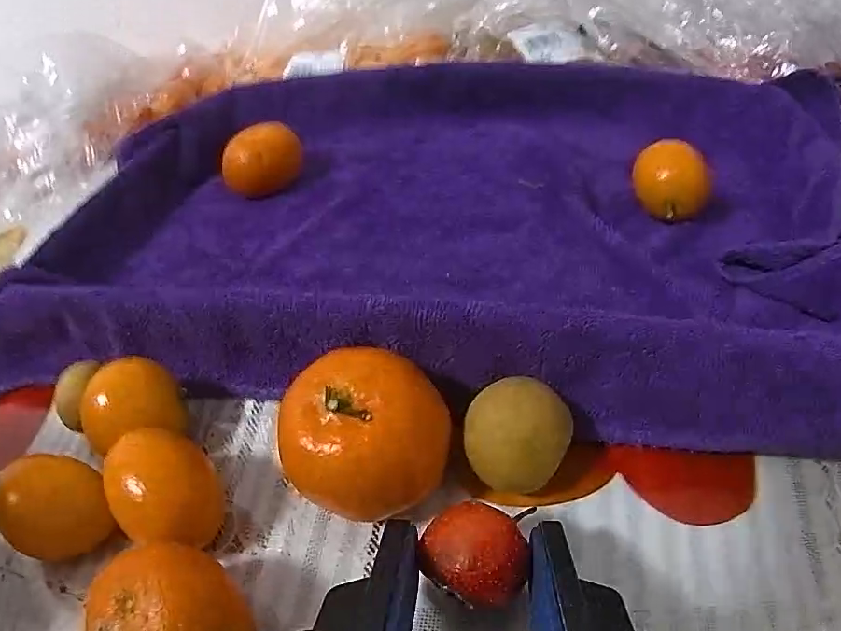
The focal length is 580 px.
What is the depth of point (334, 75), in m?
0.29
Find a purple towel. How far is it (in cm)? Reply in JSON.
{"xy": [463, 280], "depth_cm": 19.9}
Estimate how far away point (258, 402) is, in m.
0.17
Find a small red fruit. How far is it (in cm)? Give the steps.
Position in the image: (474, 555)
Edges: (454, 595), (496, 509)
Size in pixels = √((496 − 454)² + (595 − 509)²) = 96 px
Real size ≈ 1.9 cm
Depth = focal length × real size / size in pixels = 580 × 1.9 / 96 = 11.5 cm
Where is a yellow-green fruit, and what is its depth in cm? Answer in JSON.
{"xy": [519, 436], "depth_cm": 13.2}
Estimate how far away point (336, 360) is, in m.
0.13
